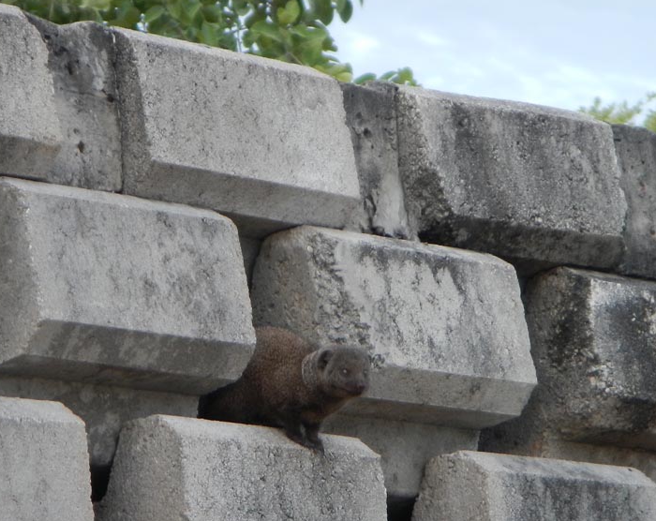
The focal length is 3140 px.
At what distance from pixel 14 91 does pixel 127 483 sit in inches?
41.7

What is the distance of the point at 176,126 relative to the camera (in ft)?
28.5

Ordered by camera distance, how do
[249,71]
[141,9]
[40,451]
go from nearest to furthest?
[40,451], [249,71], [141,9]

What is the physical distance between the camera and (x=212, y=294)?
8444mm

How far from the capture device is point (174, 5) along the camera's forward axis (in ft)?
42.9

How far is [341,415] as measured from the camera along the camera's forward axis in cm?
949

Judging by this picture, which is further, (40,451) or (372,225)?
(372,225)

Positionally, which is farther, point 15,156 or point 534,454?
point 534,454

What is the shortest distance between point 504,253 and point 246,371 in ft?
4.26

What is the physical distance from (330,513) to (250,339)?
52 centimetres

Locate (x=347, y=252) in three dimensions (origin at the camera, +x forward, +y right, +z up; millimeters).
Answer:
(9227, 56, 23)

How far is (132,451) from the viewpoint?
815cm

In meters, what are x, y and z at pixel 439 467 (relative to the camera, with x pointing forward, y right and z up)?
(9.57, 0.34, -0.63)

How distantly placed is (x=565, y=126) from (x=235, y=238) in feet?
7.06

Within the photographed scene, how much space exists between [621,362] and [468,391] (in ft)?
3.12

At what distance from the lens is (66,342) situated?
7778mm

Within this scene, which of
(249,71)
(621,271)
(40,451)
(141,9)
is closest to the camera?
(40,451)

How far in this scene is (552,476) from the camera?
9.65 metres

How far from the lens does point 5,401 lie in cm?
762

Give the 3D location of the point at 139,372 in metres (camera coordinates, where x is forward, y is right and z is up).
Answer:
(8.18, -0.49, -0.29)

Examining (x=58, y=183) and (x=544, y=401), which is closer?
(x=58, y=183)

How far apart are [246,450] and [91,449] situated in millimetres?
412

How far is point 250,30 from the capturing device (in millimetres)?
13425
